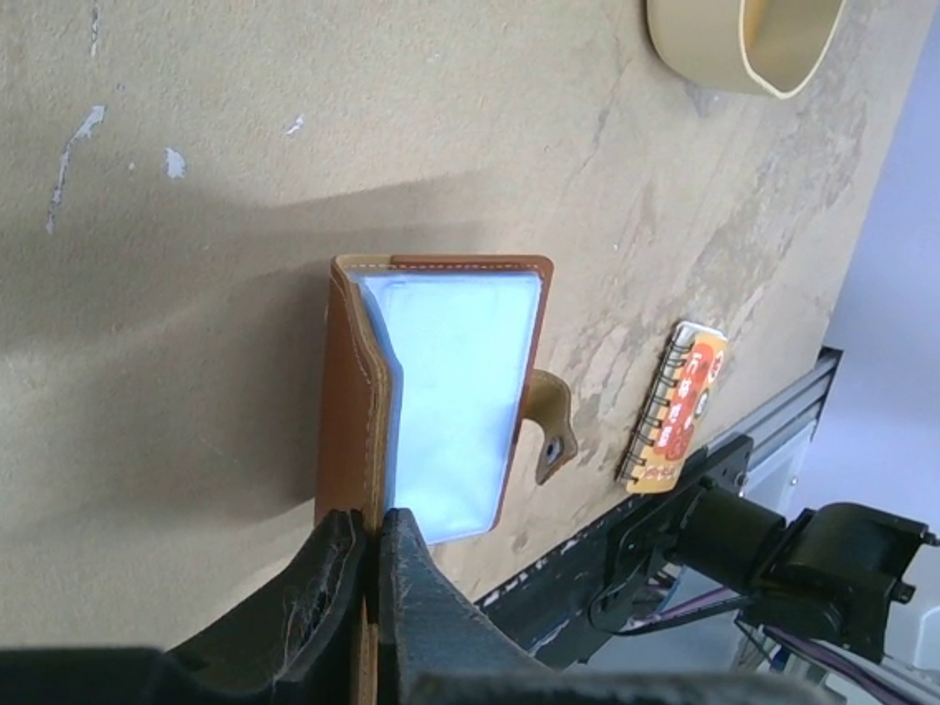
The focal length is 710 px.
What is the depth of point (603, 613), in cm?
48.3
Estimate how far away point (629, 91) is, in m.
0.295
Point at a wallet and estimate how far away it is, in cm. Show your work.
Position in the image: (437, 388)
Edges: (446, 255), (446, 540)
Size in pixels = 540 - 255 = 285 px
Physical size ≈ 9.4 cm
Depth = focal length * physical size / size in pixels = 710 * 9.4 / 285 = 23.4 cm
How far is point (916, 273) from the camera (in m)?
0.617
